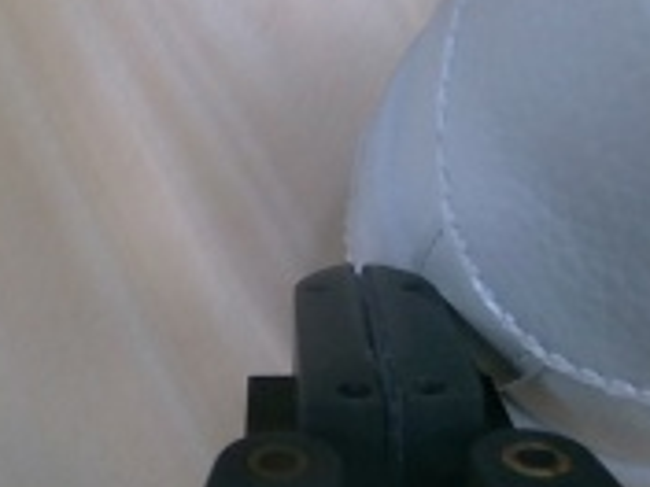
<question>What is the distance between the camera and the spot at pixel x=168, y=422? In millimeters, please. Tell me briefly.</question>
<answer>From where the picture was taken, the spot at pixel x=168, y=422 is about 156mm away.</answer>
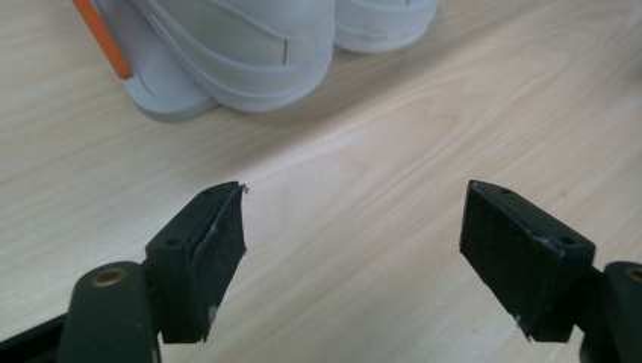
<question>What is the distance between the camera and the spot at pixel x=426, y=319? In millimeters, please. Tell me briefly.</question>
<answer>From where the picture was taken, the spot at pixel x=426, y=319 is about 190mm away.</answer>
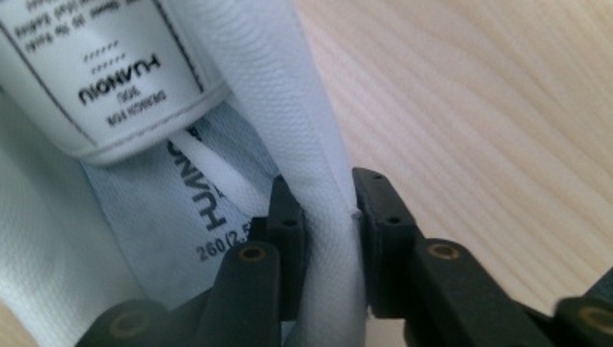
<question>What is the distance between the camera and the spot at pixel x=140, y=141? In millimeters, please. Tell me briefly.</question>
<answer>From where the picture was taken, the spot at pixel x=140, y=141 is about 87mm away.</answer>
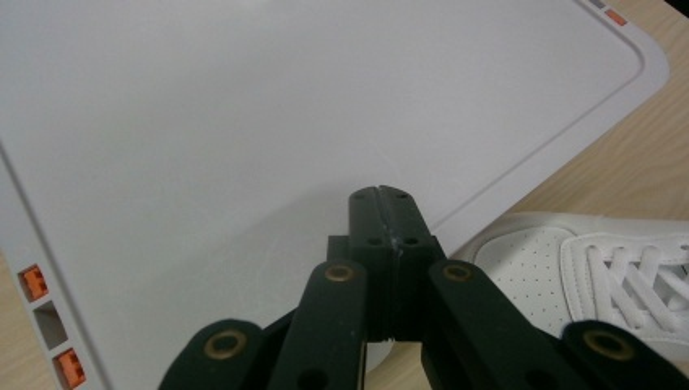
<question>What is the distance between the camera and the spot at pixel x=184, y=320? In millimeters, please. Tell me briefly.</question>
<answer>From where the picture was taken, the spot at pixel x=184, y=320 is about 108mm away.</answer>
